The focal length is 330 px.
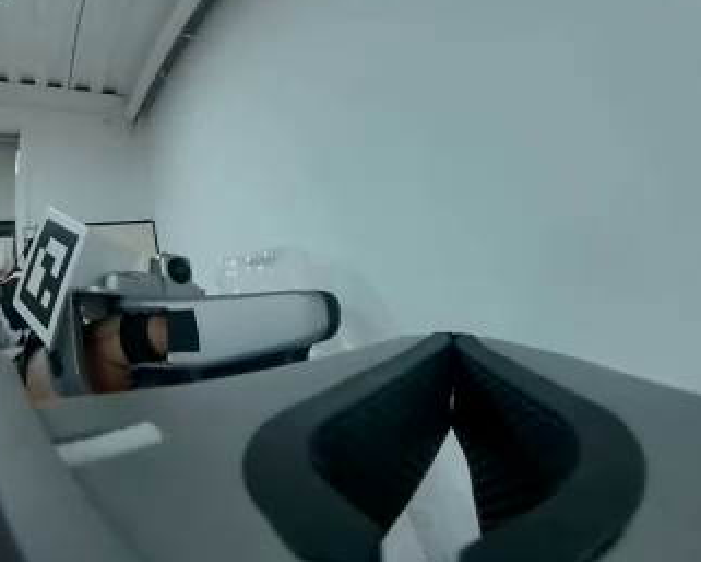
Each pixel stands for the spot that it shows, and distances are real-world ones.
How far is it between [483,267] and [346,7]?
91.8 cm

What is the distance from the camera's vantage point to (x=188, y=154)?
6.213ft

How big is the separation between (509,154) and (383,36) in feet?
1.731

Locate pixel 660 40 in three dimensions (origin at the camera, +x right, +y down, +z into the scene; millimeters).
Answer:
(533, -408, 301)

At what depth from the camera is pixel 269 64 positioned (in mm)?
1183

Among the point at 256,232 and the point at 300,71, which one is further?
the point at 256,232

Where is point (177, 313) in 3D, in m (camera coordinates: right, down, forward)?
(-0.074, 0.016, 0.150)

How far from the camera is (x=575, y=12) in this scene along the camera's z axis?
398 millimetres

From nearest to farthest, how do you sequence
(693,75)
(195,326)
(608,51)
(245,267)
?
(195,326) → (693,75) → (608,51) → (245,267)

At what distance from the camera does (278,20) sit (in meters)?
1.123

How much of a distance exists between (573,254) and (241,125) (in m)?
1.391

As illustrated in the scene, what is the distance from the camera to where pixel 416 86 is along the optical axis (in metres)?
0.715

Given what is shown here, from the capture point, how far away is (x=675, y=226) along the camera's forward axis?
15.05 inches

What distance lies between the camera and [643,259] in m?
0.439

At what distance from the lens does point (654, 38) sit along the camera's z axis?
0.308 meters

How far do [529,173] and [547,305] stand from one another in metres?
0.274

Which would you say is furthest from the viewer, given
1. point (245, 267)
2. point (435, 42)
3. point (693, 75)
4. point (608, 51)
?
point (245, 267)

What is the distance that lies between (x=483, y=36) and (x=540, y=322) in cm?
65.6

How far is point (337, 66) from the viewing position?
0.908m

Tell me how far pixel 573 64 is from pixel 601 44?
7.1 cm

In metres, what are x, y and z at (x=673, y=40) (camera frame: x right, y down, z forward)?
(0.550, -0.401, 0.283)

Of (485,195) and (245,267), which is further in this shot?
(245,267)

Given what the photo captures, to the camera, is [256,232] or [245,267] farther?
[256,232]
